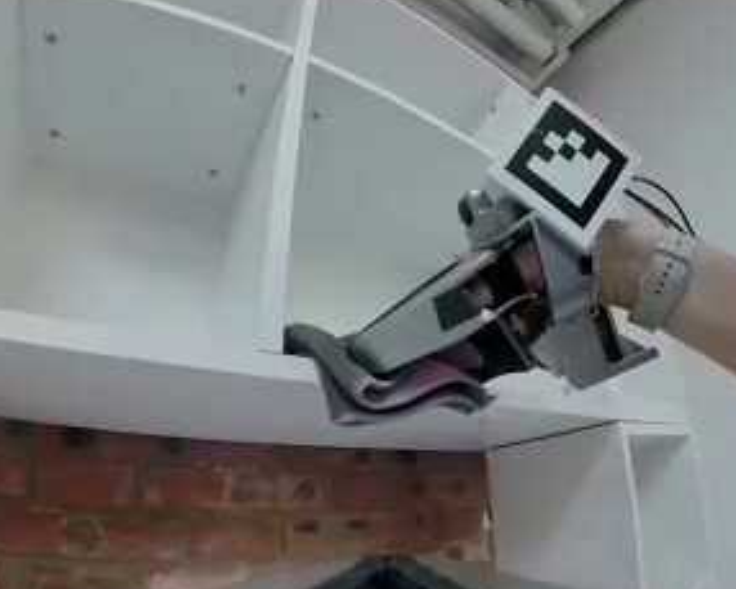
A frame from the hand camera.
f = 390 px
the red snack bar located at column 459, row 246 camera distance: not in view
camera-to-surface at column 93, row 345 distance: 17 cm
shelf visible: yes
